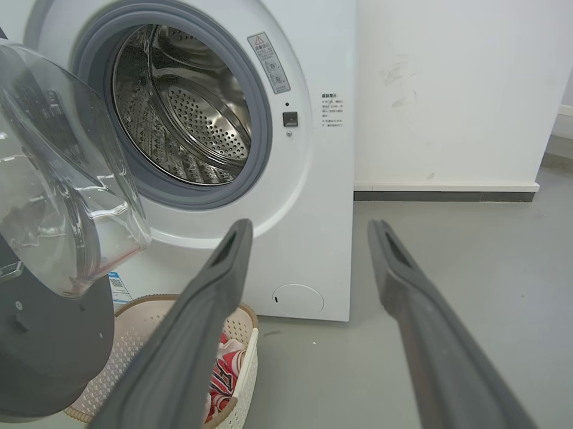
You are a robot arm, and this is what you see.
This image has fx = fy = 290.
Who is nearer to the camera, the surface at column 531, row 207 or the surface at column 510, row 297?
The surface at column 510, row 297 is closer to the camera.

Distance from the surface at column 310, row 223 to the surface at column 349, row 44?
I get 28.8 cm.

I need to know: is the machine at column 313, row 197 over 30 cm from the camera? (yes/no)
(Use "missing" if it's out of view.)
Yes.

